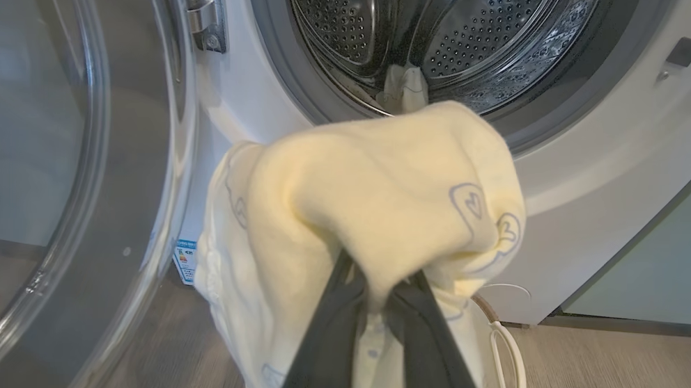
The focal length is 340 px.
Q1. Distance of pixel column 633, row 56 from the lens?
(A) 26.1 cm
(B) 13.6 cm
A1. A

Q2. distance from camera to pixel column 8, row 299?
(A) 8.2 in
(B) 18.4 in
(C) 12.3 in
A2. A

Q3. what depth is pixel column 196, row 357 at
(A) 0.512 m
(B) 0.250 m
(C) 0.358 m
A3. A

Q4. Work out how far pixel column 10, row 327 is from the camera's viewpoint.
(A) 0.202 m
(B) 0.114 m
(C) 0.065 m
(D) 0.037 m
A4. A

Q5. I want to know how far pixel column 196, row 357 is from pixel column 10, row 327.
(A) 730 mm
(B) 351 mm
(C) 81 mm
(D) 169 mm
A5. B

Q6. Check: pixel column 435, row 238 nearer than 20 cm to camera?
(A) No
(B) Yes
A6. B

